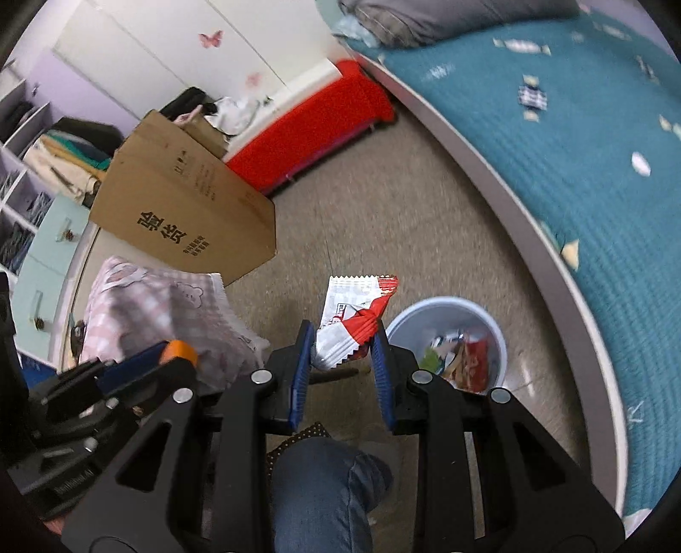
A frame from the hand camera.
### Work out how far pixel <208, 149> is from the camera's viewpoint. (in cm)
Roughly 105.1 centimetres.

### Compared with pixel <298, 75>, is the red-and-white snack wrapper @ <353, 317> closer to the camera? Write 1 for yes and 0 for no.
1

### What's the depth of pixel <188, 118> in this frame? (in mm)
Roughly 927 millimetres.

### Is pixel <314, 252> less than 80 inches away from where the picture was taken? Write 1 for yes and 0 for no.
1

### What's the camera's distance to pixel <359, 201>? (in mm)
Roughly 1046 millimetres.

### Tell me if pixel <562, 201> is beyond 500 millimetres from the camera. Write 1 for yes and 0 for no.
0

